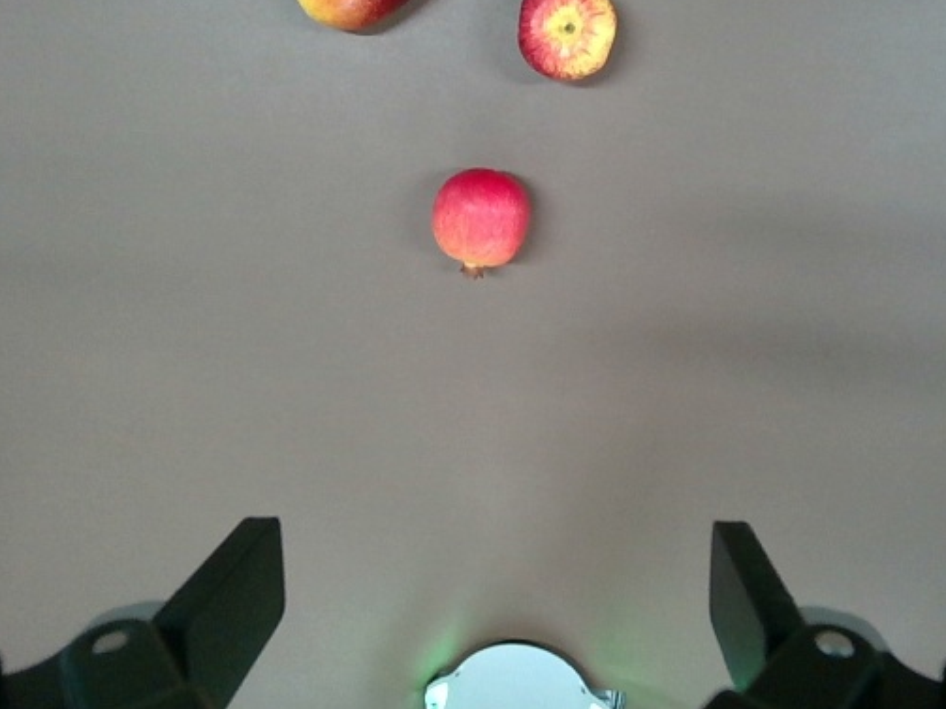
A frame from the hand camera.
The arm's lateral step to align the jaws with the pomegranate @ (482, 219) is 3.5 centimetres to the left.
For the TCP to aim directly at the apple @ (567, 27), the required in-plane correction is 2.7 centimetres to the right and 21.2 centimetres up.
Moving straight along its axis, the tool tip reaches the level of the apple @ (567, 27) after 37.2 centimetres.
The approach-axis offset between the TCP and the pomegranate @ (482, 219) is 39.7 centimetres.
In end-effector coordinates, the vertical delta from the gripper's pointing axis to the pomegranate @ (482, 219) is 7.6 centimetres up.
